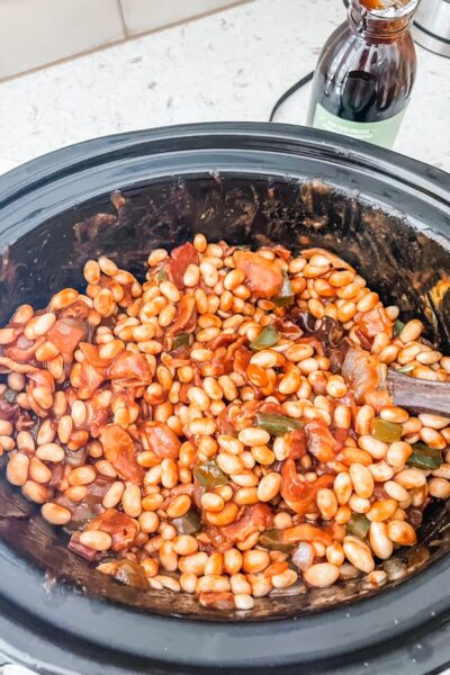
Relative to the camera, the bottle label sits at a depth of 73.7 centimetres.
